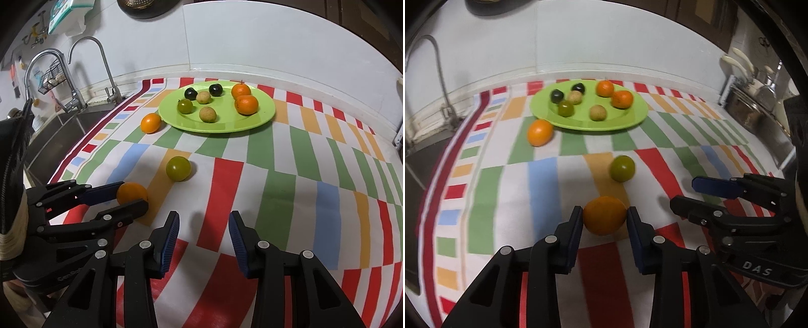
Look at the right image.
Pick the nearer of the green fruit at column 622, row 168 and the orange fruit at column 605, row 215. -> The orange fruit
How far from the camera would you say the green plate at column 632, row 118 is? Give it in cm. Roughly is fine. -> 24 cm
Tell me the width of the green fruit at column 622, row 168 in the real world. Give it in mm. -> 28 mm
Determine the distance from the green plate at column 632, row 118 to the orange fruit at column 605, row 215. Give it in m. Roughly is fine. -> 0.18 m
